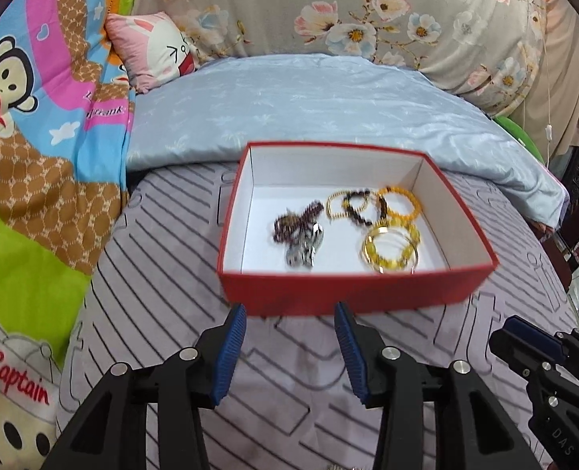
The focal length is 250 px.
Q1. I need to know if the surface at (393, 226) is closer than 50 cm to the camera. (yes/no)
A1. Yes.

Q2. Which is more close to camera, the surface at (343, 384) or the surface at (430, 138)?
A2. The closer one is the surface at (343, 384).

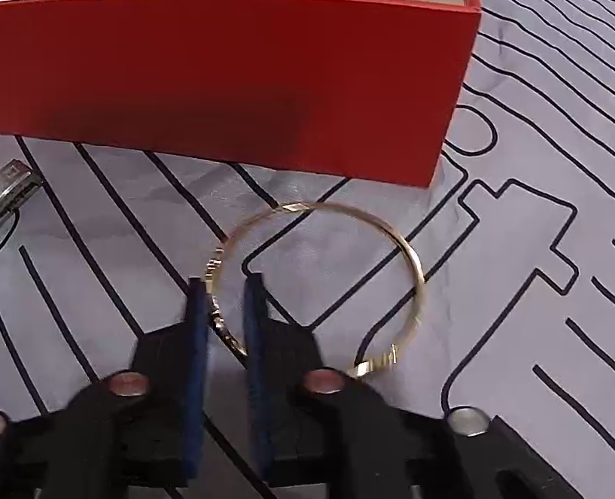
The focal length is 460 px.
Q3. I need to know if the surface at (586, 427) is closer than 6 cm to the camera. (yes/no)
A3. No.

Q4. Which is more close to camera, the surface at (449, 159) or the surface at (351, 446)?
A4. The closer one is the surface at (351, 446).

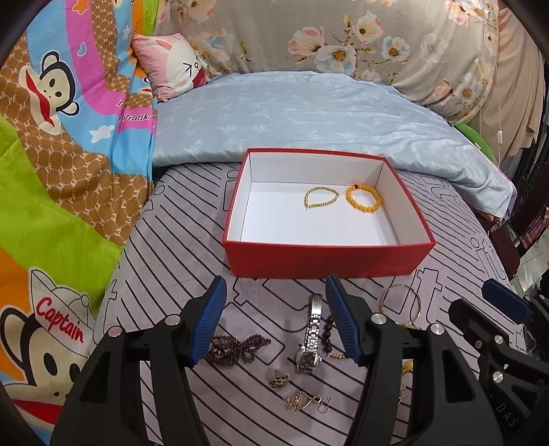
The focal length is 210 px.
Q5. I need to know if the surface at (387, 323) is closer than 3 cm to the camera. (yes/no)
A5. No.

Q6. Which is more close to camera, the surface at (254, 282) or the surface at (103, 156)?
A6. The closer one is the surface at (254, 282).

